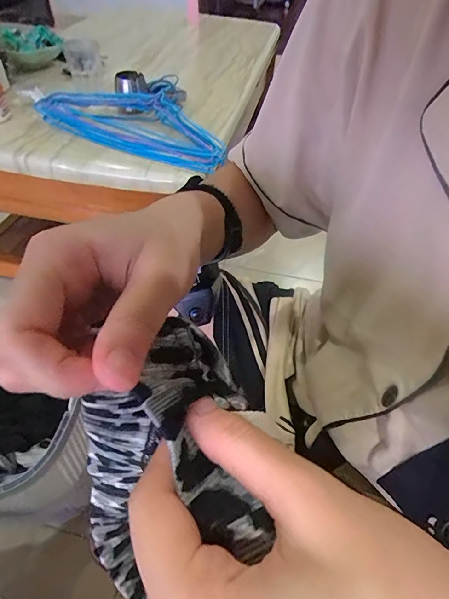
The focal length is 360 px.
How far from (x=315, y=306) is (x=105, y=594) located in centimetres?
59.5

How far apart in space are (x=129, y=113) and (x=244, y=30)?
722 millimetres

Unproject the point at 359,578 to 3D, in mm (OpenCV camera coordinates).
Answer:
(32, 67, 87)

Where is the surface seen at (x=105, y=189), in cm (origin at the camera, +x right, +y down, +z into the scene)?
(-22.4, -20.7, 68.3)

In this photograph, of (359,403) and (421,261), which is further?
(359,403)

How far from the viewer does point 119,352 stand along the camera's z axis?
0.12 meters

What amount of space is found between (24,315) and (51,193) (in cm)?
68.6

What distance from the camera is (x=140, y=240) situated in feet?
0.52

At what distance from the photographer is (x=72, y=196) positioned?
28.00 inches

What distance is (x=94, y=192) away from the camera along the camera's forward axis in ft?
2.27

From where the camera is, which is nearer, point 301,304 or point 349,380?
point 349,380

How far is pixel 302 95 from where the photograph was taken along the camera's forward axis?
10.11 inches

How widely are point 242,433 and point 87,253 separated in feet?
0.29

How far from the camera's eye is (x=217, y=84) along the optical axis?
92.4 centimetres

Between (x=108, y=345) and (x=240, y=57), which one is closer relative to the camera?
(x=108, y=345)

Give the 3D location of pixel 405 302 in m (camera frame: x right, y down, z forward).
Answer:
(0.117, 0.002, 0.235)

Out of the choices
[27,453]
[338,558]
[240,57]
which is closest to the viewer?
[338,558]

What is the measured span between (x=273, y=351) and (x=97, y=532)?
234 mm

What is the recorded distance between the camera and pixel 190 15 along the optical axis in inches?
48.94

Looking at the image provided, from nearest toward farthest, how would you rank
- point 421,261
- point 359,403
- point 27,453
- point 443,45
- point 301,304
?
point 443,45, point 421,261, point 359,403, point 301,304, point 27,453

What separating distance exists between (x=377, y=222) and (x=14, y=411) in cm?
61.6

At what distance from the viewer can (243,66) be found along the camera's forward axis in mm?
1024

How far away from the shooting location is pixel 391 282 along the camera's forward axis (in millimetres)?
242
